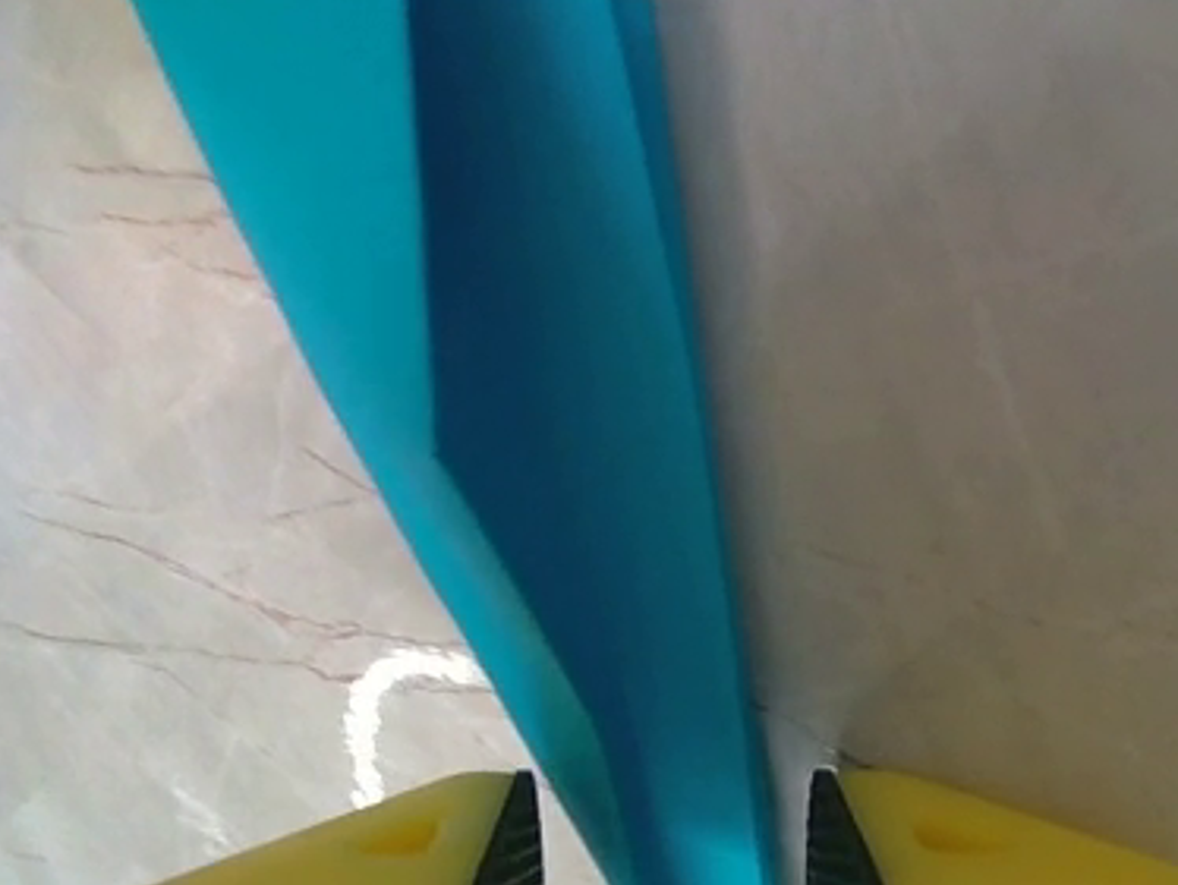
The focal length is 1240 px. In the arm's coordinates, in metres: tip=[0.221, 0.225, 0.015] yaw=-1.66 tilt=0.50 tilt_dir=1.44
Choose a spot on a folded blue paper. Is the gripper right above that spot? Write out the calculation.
Folded blue paper: pixel (514, 237)
Going straight down, the gripper lands at: (675, 829)
Error right in the picture ≈ -0.011 m
Error up in the picture ≈ 0.045 m
Picture right, in the arm's axes = (cos(yaw), sin(yaw)) = (cos(-1.66), sin(-1.66)) = (-0.089, -0.996)
Picture up, in the arm's axes = (-sin(yaw), cos(yaw)) = (0.996, -0.089)
Move = error right · picture right + error up · picture up = -0.011 · (-0.089, -0.996) + 0.045 · (0.996, -0.089) = (0.046, 0.007) m
Target = tip + move = (0.221, 0.225) + (0.046, 0.007) = (0.267, 0.232) m
Length of the move = √(0.046² + 0.007²) = 0.047 m
Lined up (within 0.02 m)? 0.047 ≥ 0.02, so no
